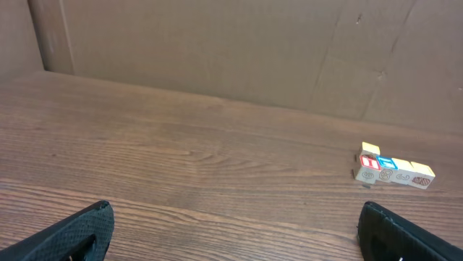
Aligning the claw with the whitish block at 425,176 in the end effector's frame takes 0.32 m right and 0.17 m down.
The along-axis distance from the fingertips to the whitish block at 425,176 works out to 0.24 m.
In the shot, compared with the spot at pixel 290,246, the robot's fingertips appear higher.
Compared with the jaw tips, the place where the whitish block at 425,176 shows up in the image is higher.
